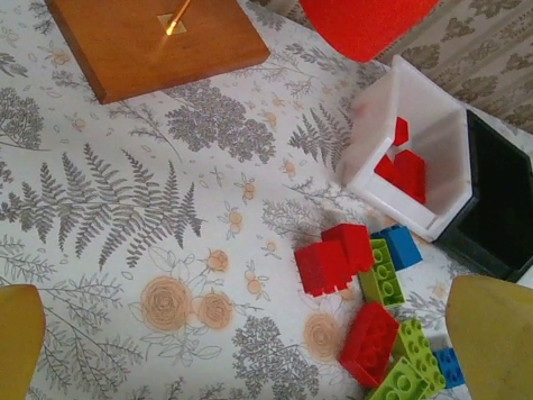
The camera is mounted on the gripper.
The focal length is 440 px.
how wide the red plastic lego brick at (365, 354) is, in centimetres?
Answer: Approximately 4.0 centimetres
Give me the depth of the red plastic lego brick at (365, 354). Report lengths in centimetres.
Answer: Approximately 37.0 centimetres
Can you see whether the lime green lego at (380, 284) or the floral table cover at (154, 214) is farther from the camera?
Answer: The lime green lego
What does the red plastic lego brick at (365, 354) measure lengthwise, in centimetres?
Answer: Approximately 6.7 centimetres
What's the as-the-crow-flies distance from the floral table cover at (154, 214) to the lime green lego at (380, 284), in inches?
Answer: Approximately 9.0 inches
